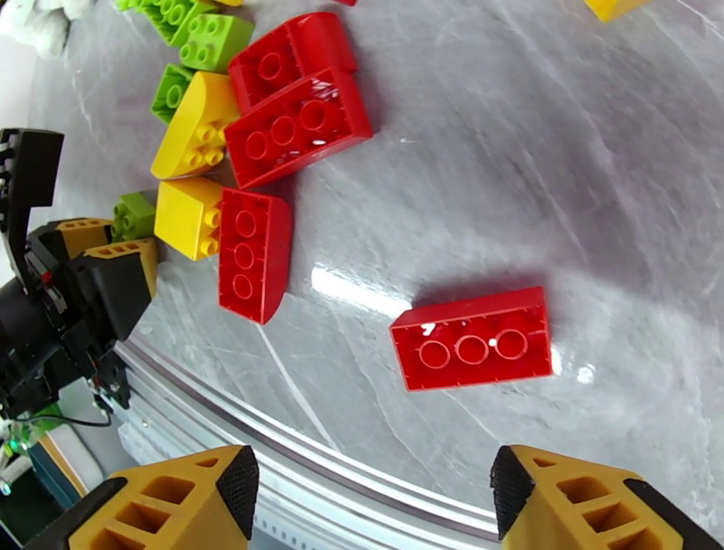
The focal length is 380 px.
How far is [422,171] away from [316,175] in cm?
5.1

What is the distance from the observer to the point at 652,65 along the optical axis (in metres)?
0.102

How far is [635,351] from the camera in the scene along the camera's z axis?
138mm

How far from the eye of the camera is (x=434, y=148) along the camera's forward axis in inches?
5.94

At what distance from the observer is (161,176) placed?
0.573 feet

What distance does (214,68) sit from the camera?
0.158 m

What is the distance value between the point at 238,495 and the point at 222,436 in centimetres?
23.3

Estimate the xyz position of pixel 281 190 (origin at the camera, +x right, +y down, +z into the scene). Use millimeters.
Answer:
(-45, -43, 184)

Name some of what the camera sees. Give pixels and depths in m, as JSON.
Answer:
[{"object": "lone red brick", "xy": [472, 339], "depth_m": 0.150}]

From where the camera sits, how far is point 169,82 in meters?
0.170

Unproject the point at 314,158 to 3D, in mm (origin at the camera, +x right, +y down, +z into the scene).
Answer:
(-24, -49, 154)

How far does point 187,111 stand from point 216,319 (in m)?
0.131

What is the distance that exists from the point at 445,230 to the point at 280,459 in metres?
0.204

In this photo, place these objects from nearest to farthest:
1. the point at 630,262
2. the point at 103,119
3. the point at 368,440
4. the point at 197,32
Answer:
1. the point at 630,262
2. the point at 197,32
3. the point at 368,440
4. the point at 103,119

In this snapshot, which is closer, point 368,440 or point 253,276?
point 253,276

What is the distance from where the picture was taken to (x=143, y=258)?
20.7 centimetres

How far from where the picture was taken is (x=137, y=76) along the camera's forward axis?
0.678 feet
